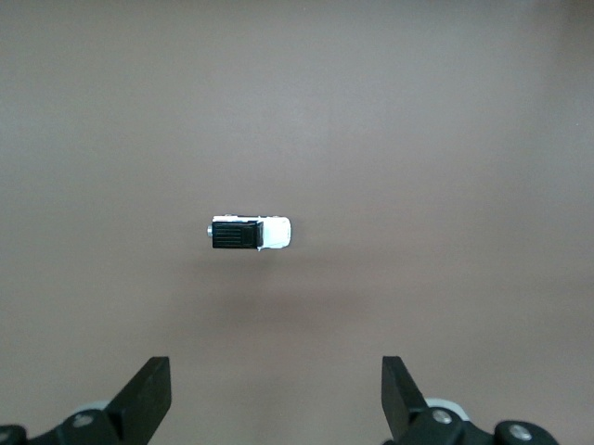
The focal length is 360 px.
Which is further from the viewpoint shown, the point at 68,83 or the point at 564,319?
the point at 564,319

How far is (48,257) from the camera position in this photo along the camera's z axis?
61.0 centimetres

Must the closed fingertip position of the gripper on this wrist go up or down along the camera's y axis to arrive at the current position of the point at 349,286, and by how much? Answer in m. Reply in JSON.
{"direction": "down", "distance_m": 0.041}

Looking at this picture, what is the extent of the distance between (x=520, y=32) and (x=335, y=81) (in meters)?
0.305

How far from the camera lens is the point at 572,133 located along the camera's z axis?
59.4 cm

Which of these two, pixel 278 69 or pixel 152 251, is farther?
pixel 152 251

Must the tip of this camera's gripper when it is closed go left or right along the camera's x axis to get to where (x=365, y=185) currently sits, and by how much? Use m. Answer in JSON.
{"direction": "right", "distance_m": 0.119}

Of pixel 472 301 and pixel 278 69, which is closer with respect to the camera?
pixel 278 69

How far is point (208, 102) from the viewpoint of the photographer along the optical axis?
578 mm

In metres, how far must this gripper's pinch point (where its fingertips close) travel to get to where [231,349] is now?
0.511

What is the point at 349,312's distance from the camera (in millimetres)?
632

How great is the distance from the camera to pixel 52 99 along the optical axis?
574mm

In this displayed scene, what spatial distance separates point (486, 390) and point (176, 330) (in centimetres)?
57.5

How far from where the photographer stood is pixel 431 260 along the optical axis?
621 millimetres

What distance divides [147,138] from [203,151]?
94 mm

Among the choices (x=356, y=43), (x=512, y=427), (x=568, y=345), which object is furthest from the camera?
(x=568, y=345)

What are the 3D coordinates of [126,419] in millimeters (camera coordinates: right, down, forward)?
(-56, 63, 115)

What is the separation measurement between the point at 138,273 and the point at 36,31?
41.4cm

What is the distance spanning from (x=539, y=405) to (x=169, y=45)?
0.905m

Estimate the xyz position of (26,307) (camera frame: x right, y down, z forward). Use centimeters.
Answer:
(-47.7, 14.1, 62.2)

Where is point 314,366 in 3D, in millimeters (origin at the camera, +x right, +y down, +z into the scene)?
(26, 252, 646)

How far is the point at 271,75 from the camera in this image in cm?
57.4

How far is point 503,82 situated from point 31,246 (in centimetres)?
83.4

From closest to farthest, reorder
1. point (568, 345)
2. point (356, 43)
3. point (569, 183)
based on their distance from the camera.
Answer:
point (356, 43) → point (569, 183) → point (568, 345)

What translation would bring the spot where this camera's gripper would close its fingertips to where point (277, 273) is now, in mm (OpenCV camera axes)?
(-27, 18, 456)

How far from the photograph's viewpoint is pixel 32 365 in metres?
0.637

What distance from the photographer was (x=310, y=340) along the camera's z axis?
639 mm
